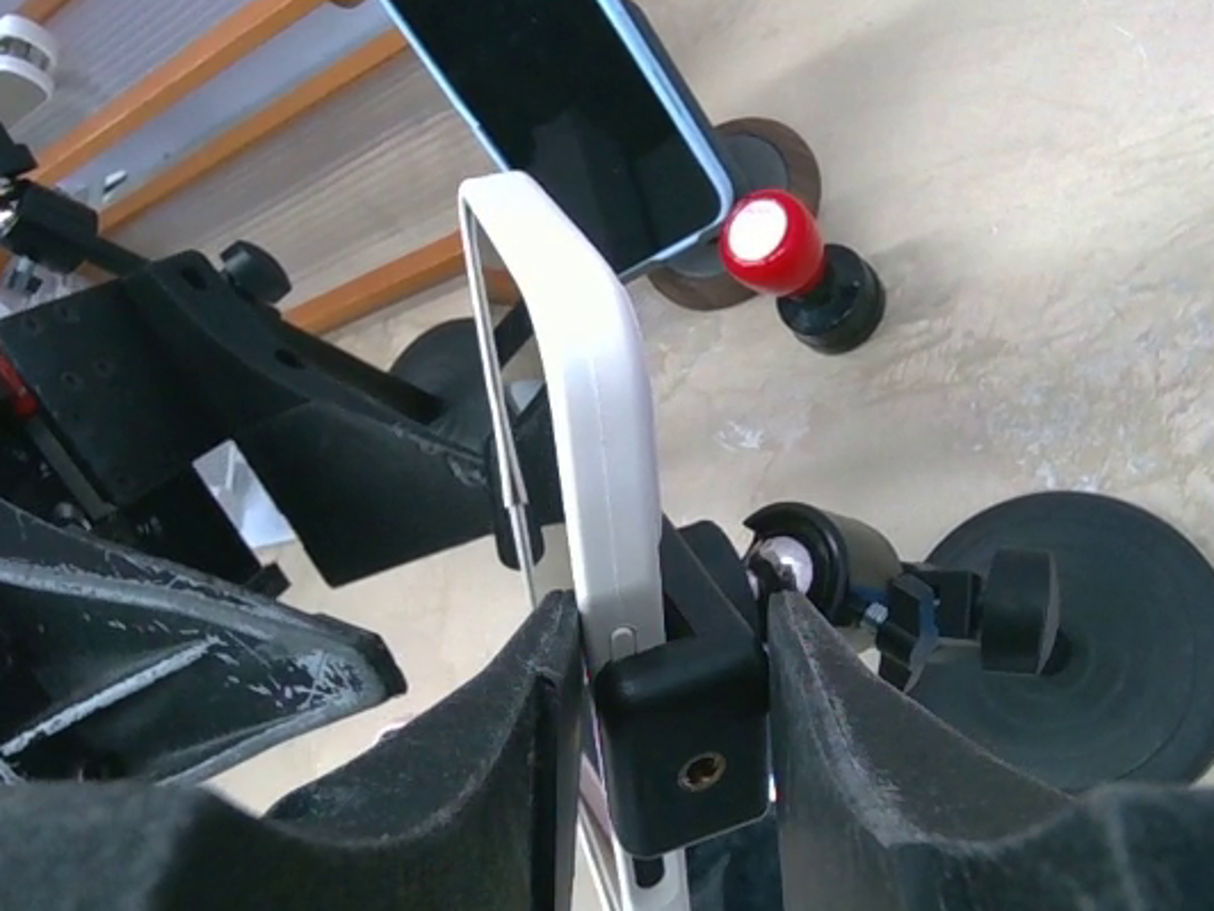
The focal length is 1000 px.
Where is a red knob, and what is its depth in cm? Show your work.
Pixel: (770, 234)
Edges: (719, 243), (822, 243)
Apparent span = 822 − 719 = 103 px
Actual span ≈ 3.7 cm
Depth = focal length × actual span ÷ apparent span = 1000 × 3.7 ÷ 103 = 35.9 cm
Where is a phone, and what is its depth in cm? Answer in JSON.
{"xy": [514, 21], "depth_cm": 35.9}
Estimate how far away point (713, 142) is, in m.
0.379
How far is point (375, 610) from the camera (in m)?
0.527
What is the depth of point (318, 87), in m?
0.642
